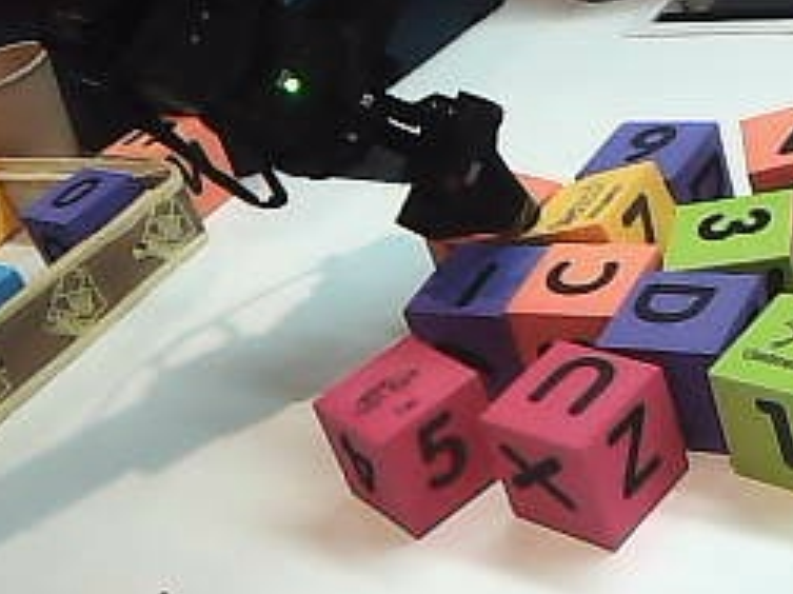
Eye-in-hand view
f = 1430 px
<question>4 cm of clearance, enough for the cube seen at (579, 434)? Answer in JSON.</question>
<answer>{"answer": false}</answer>
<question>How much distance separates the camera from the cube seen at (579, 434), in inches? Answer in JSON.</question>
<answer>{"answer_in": 20.0}</answer>
